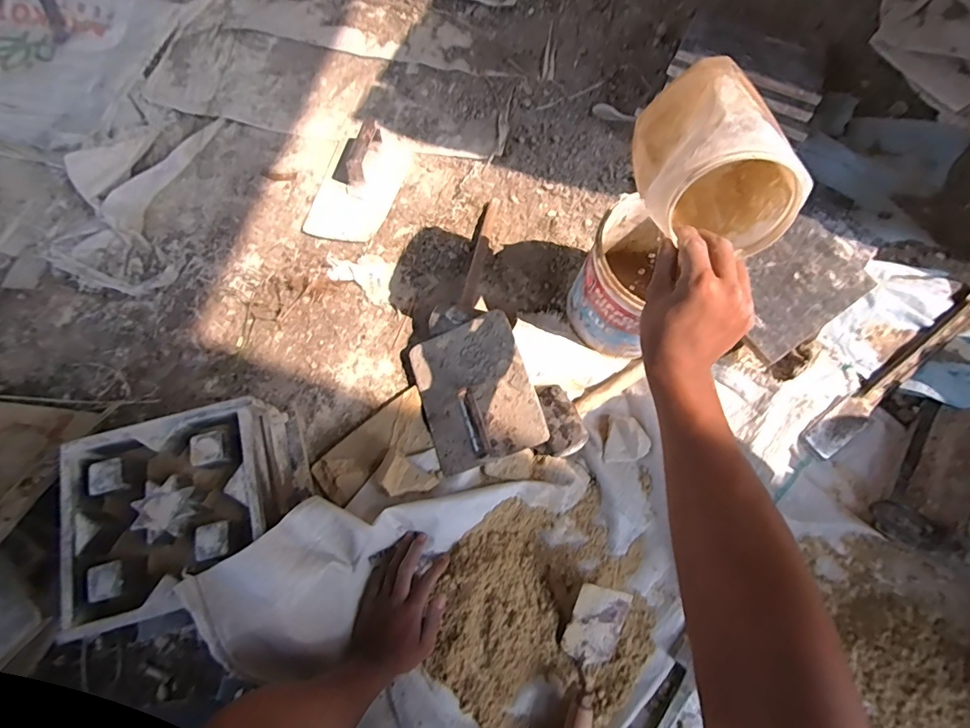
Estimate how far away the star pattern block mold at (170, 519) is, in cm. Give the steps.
Opposite edges: (59, 546), (312, 482)
Physical size ≈ 34.7 cm
Size in pixels = sqrt((312 - 59)^2 + (546 - 482)^2) = 261 px
Focal length ≈ 460 px
Depth = focal length * physical size / size in pixels = 460 * 34.7 / 261 = 61.2 cm
